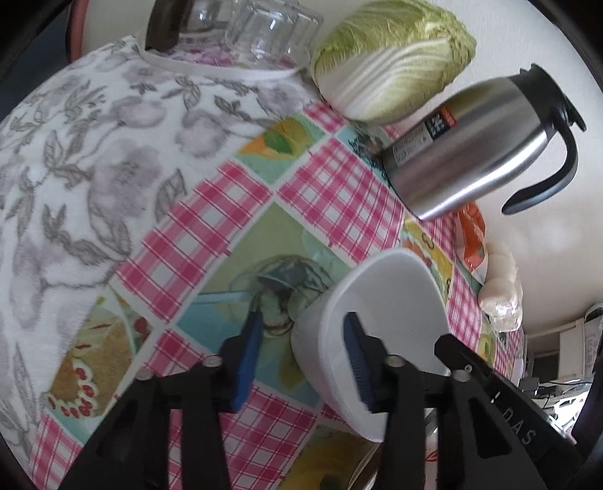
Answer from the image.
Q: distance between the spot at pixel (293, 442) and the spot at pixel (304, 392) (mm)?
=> 42 millimeters
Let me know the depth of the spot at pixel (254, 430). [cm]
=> 12 centimeters
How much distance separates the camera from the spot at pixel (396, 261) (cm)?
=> 14 centimeters
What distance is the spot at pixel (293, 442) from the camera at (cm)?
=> 13 centimeters
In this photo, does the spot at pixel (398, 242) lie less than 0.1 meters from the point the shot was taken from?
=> No
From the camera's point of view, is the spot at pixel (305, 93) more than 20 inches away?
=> No
